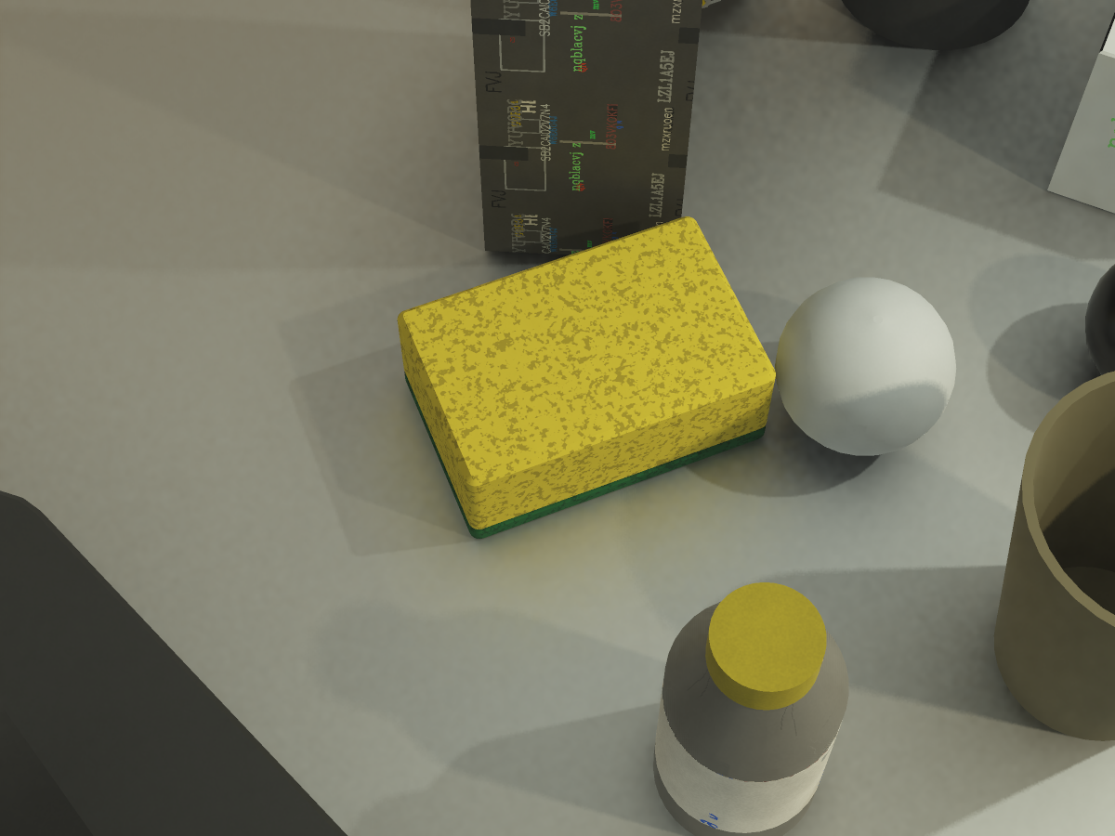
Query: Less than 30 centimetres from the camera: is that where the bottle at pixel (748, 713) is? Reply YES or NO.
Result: NO.
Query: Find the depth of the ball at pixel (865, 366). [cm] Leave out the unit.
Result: 59.0
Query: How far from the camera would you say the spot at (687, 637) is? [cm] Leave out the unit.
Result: 52.2
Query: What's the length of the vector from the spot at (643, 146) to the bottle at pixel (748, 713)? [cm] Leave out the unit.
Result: 20.0
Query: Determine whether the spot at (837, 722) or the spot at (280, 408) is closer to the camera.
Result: spot at (837, 722)
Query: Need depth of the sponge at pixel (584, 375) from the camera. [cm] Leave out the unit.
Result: 60.3
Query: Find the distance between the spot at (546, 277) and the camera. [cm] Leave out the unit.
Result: 62.1
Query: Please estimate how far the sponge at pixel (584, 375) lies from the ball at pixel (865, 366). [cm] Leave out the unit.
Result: 8.6
